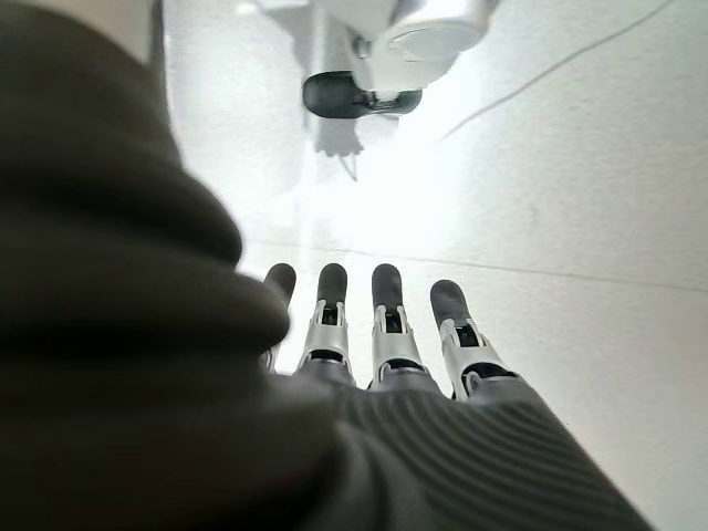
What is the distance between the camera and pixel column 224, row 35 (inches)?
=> Approximately 21in.
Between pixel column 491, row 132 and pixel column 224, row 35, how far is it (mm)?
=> Approximately 463mm.
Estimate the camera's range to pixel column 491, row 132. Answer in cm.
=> Approximately 54cm.
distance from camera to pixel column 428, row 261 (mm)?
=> Approximately 602mm.
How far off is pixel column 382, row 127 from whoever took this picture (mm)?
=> Approximately 553mm.
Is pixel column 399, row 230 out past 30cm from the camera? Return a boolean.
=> True
